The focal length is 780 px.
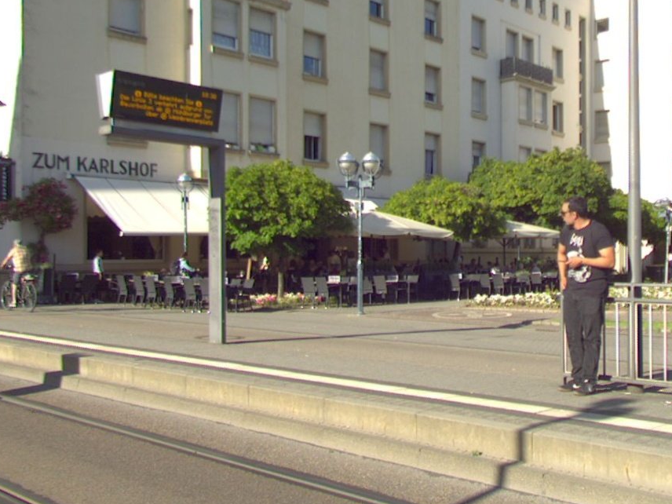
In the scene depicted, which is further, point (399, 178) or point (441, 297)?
point (399, 178)

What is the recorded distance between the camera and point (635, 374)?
805 centimetres

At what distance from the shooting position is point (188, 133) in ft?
35.6

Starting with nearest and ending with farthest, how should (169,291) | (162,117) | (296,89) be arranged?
1. (162,117)
2. (169,291)
3. (296,89)

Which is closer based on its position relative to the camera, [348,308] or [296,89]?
[348,308]

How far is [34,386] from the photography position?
9530mm

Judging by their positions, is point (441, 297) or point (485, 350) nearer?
point (485, 350)

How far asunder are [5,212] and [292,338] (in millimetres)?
14650

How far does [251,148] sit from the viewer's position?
29.7m

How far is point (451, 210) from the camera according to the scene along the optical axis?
2843cm

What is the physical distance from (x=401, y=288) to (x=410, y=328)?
8937 mm

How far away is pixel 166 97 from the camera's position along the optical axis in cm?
1048

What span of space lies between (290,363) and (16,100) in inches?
760

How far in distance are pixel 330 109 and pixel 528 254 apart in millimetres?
16672

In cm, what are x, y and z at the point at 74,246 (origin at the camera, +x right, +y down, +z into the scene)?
(-825, -17, 2584)

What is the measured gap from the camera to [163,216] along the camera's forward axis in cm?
2557

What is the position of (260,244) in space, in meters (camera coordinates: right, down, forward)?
(-2.11, -0.20, 22.80)

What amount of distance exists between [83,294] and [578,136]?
3486cm

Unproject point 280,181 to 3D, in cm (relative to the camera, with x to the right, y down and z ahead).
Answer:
(-156, -198, 2301)

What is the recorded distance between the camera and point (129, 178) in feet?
89.0

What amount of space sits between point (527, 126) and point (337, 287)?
24.8 meters

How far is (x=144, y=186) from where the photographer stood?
27185 mm

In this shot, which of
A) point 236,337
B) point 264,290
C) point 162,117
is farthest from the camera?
point 264,290
